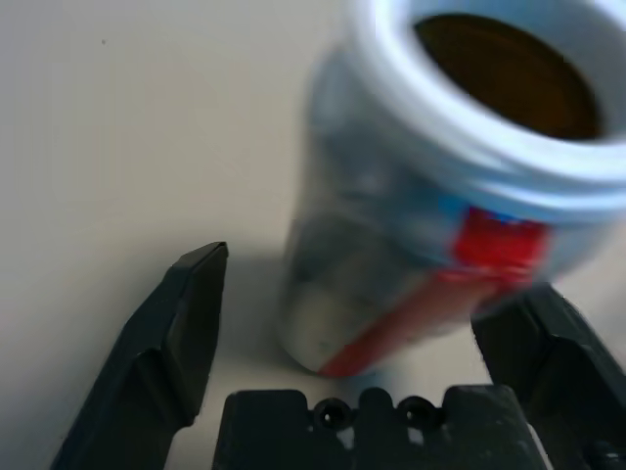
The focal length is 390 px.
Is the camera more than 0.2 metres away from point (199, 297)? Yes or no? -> no
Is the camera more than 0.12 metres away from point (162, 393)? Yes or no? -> no
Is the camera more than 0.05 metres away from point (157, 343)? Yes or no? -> yes
